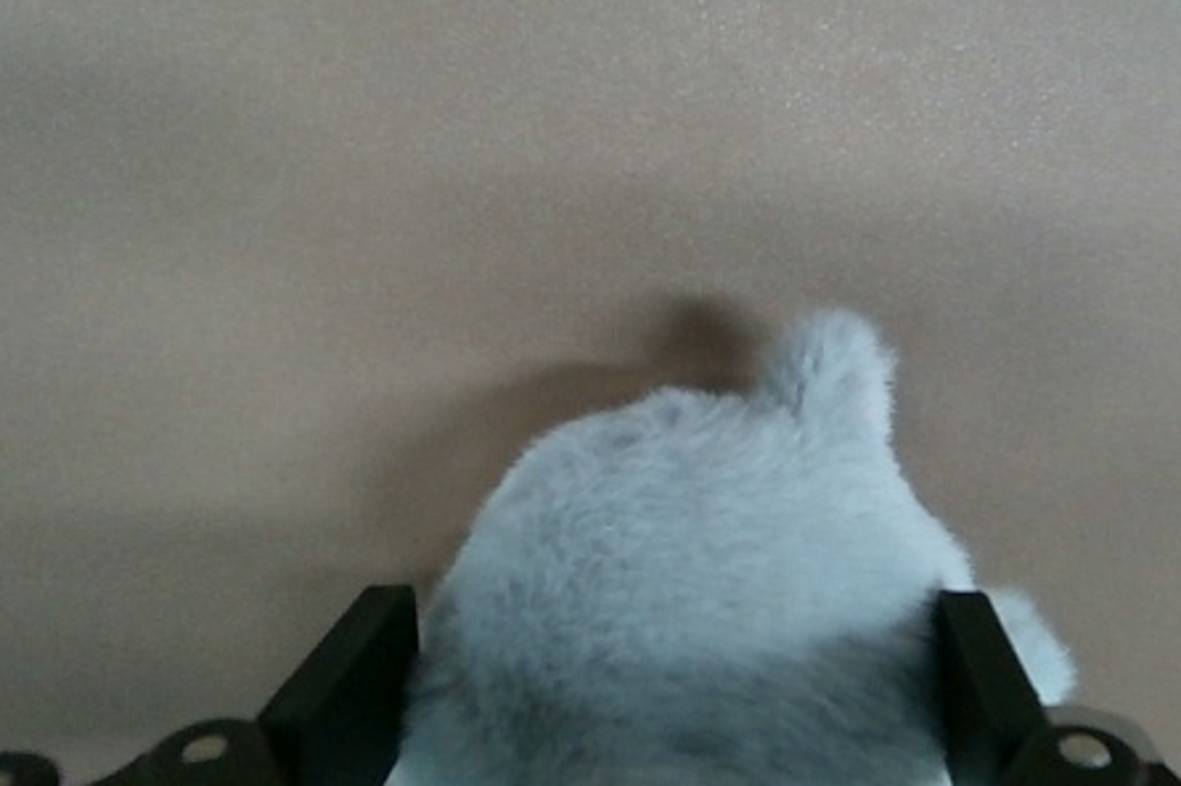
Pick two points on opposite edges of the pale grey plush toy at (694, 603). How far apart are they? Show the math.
Real size ≈ 7.0 cm
Opposite edges: (432, 603), (933, 603)
Apparent size = 933 − 432 = 501 px
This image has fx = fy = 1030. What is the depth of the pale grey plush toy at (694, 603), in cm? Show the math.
Depth = focal length × real size ÷ apparent size = 1030 × 7.0 ÷ 501 = 14.4 cm
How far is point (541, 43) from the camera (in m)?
0.17
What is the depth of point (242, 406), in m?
0.16
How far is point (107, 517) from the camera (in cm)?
15.7
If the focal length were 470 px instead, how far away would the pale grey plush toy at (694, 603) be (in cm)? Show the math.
Depth = focal length × real size ÷ apparent size = 470 × 7.0 ÷ 501 = 6.6 cm
